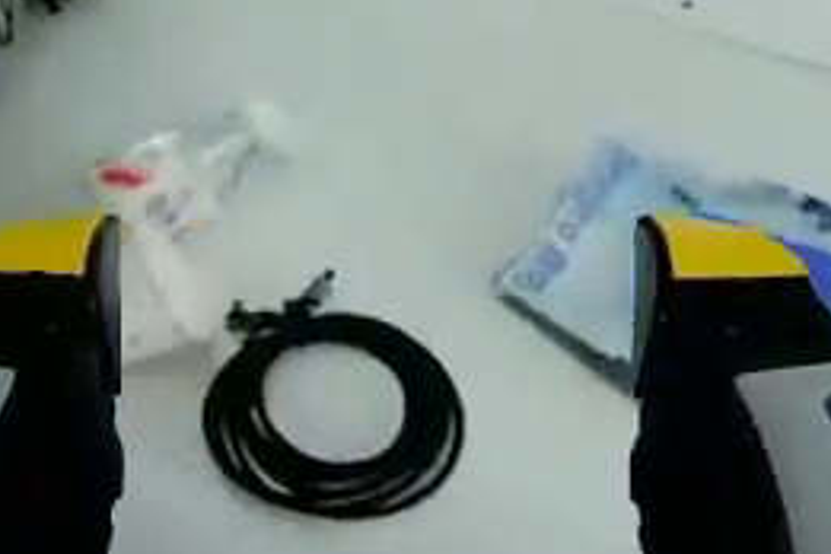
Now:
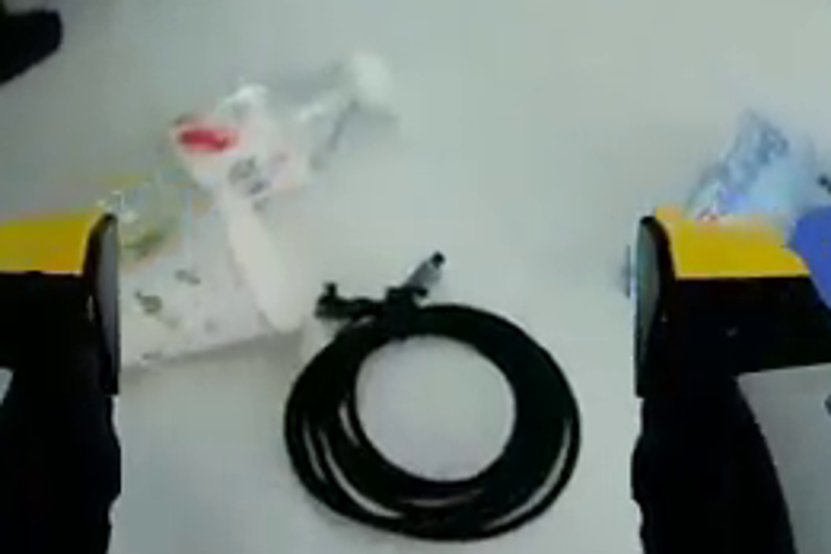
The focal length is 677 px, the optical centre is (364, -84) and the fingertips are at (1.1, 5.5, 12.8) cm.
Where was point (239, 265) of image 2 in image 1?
[158, 287]
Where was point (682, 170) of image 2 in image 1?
[542, 189]
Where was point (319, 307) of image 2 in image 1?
[229, 321]
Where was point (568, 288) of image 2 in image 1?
[452, 297]
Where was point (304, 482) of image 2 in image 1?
[223, 470]
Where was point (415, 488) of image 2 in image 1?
[319, 473]
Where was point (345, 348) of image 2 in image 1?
[252, 355]
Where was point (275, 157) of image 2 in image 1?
[183, 193]
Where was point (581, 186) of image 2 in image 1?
[460, 207]
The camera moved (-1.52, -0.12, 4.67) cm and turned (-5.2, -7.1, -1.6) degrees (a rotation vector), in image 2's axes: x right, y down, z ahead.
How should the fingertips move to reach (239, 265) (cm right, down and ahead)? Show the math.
In image 1: (158, 287)
Lens distortion: too large to triangulate
Depth by eye ≈ 23.6 cm
Right of the camera ≈ -4.9 cm
Down from the camera ≈ 13.7 cm
From the fingertips = (right, down, depth) − fingertips = (-4.9, 13.7, 23.6) − (1.1, 5.5, 12.8) = (-6.0, 8.2, 10.8) cm
Between the fingers? no
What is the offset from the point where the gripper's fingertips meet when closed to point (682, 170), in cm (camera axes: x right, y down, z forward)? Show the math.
In image 1: (542, 189)
Lens distortion: too large to triangulate
Depth by eye ≈ 27.9 cm
Right of the camera ≈ 15.1 cm
Down from the camera ≈ 12.1 cm
From the fingertips = (right, down, depth) − fingertips = (15.1, 12.1, 27.9) − (1.1, 5.5, 12.8) = (14.0, 6.6, 15.1) cm
Between the fingers? no
